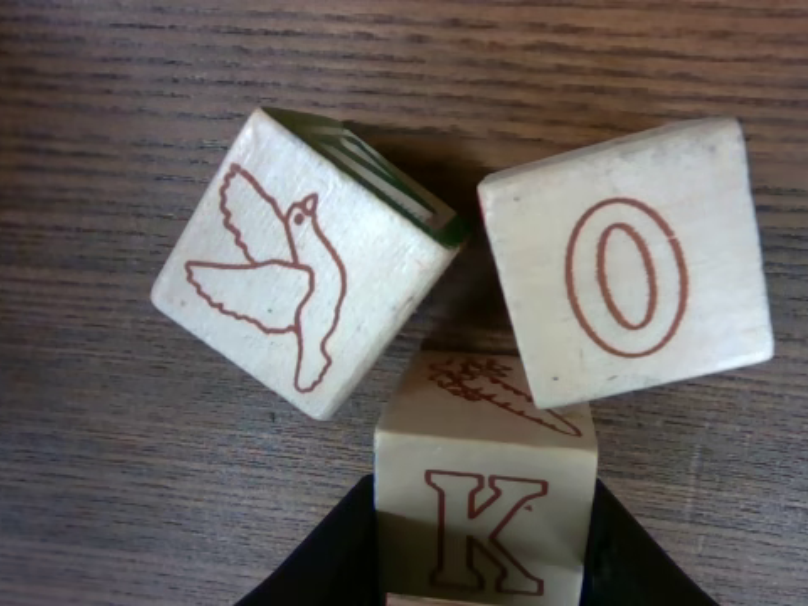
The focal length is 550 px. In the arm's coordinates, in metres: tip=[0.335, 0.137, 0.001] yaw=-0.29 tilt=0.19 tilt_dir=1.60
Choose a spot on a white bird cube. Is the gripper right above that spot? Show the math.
White bird cube: at (315, 249)
Where the gripper would land: (480, 501)
Offset right in the picture ≈ -0.019 m
Offset up in the picture ≈ 0.046 m
Picture right, in the arm's axes = (cos(yaw), sin(yaw)) = (cos(-0.29), sin(-0.29)) = (0.958, -0.286)
Picture up, in the arm's axes = (-sin(yaw), cos(yaw)) = (0.286, 0.958)
Move = offset right × picture right + offset up × picture up = -0.019 × (0.958, -0.286) + 0.046 × (0.286, 0.958) = (-0.005, 0.050) m
Target = tip + move = (0.335, 0.137) + (-0.005, 0.050) = (0.330, 0.187) m
Distance to move = √((-0.005)² + 0.050²) = 0.050 m
Lined up (within 0.02 m)? 0.050 ≥ 0.02, so no
